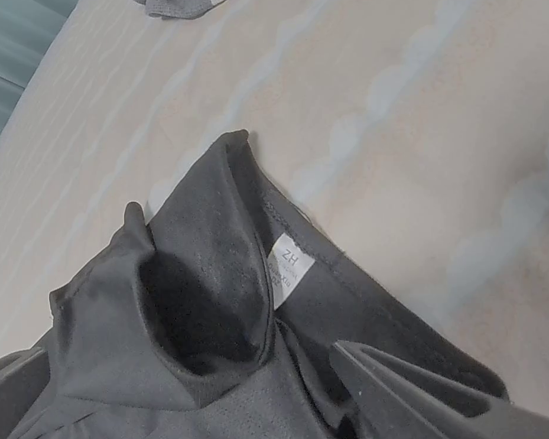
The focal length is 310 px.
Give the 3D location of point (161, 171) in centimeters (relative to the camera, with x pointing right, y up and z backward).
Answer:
(-8.0, 3.4, -20.8)

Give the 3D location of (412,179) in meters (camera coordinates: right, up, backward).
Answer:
(0.056, 0.015, -0.124)

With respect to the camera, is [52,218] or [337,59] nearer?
[337,59]

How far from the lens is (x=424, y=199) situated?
12.1 cm

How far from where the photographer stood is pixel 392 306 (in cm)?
11.5

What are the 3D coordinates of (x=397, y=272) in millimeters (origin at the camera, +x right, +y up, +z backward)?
(48, -20, -119)

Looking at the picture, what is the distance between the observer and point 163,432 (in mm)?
137

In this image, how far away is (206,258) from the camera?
0.478 ft

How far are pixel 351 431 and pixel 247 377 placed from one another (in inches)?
1.86

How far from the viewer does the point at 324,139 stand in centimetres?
14.9

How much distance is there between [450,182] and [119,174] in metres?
0.239

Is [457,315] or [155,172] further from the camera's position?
[155,172]

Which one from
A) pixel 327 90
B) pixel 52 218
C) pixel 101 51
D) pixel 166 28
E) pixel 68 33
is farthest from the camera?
pixel 68 33

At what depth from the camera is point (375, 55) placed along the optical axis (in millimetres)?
144

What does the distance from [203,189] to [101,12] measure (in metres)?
0.602

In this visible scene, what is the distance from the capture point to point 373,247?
0.414 ft

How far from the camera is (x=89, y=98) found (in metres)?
0.344

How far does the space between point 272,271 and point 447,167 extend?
84 mm

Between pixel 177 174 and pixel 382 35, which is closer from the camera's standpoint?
pixel 382 35

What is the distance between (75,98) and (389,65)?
0.451m

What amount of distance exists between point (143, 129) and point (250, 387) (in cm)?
21.4

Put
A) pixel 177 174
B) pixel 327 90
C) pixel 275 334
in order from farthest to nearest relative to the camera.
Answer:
pixel 177 174, pixel 327 90, pixel 275 334

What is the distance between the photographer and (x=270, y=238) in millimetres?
145
